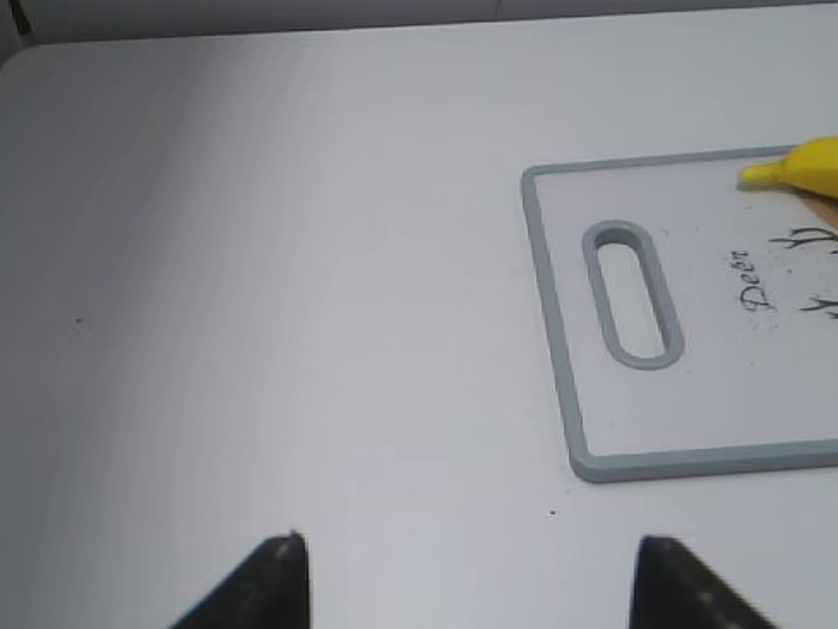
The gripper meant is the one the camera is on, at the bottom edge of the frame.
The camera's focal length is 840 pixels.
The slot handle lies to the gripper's right.
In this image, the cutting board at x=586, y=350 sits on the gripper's right.
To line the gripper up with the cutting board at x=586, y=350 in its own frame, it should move 3 in to the right and 3 in down.
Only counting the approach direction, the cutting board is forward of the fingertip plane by 12 in.
